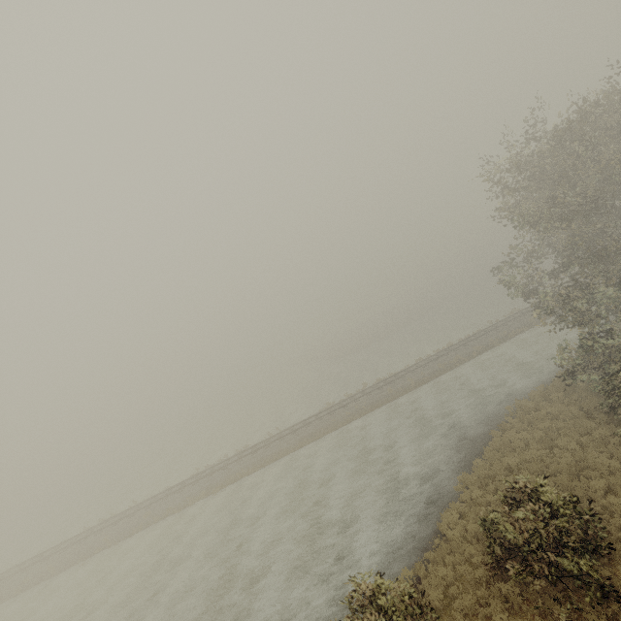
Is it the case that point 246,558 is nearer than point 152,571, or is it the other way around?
point 246,558

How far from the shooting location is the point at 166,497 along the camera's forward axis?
28016 mm

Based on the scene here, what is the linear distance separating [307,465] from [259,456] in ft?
19.8

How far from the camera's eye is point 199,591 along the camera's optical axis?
53.0ft

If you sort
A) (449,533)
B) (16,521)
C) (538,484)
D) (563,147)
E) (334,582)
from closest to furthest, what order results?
(538,484) < (449,533) < (334,582) < (563,147) < (16,521)

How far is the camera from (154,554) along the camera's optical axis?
2172cm

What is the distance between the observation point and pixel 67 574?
2403cm

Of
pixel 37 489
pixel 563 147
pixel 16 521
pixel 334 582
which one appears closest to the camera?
pixel 334 582

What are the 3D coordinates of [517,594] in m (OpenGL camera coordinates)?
(6.34, -8.68, -9.50)

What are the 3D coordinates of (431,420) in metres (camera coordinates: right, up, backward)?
(9.02, -8.22, -23.17)

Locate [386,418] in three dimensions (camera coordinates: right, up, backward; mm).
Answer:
(6608, -9386, -26938)

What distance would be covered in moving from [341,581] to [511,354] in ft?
82.2

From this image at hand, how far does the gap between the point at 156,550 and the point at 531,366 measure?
103 ft

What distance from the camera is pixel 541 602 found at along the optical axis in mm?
9242

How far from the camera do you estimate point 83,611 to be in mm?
18891

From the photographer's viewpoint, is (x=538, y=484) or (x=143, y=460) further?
(x=143, y=460)

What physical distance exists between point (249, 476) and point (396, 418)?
13.7 m

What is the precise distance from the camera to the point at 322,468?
2334 centimetres

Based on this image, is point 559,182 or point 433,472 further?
point 433,472
